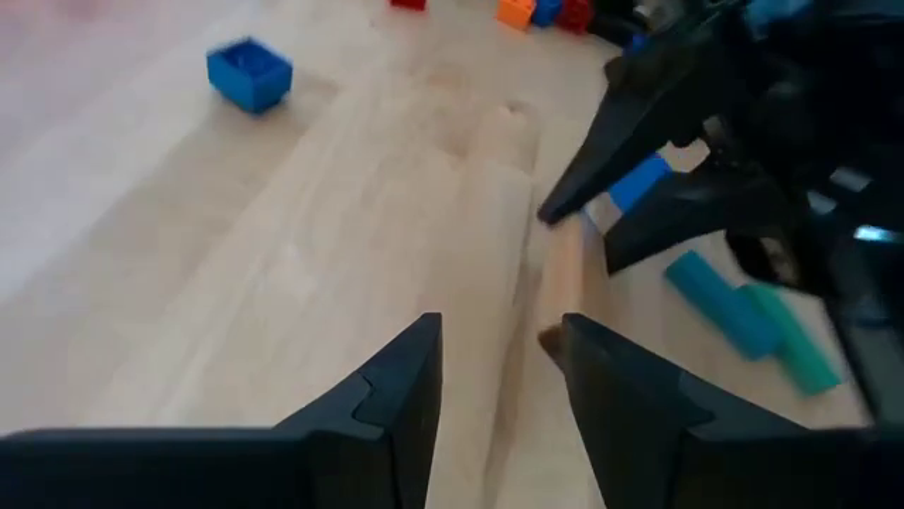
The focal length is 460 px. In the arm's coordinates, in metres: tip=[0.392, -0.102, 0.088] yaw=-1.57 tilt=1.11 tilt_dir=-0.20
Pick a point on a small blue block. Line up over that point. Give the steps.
Small blue block: pixel (249, 72)
Spot straight below the gripper: (392, 459)
Offset right in the image ≈ -0.106 m
Offset up in the image ≈ 0.186 m
Image right, in the arm's axes = (cos(yaw), sin(yaw)) = (cos(-1.57), sin(-1.57)) = (0.001, -1.000)
Image up, in the arm's axes = (-sin(yaw), cos(yaw)) = (1.000, 0.001)
Move = offset right × image right + offset up × image up = -0.106 × (0.001, -1.000) + 0.186 × (1.000, 0.001) = (0.186, 0.106) m
Target = tip + move = (0.392, -0.102) + (0.186, 0.106) = (0.578, 0.004) m
Length of the move = √(0.186² + 0.106²) = 0.214 m
Lined up before the move (within 0.02 m)? 0.214 ≥ 0.02, so no
